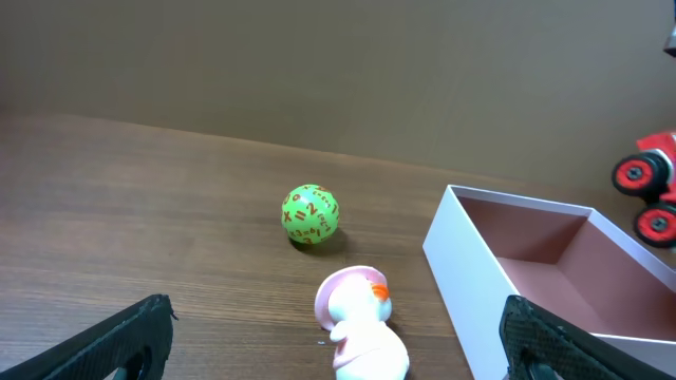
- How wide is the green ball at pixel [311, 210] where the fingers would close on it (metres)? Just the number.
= 0.060
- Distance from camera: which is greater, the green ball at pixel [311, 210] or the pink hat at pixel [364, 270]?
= green ball
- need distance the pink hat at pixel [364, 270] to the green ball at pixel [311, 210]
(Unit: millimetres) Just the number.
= 90
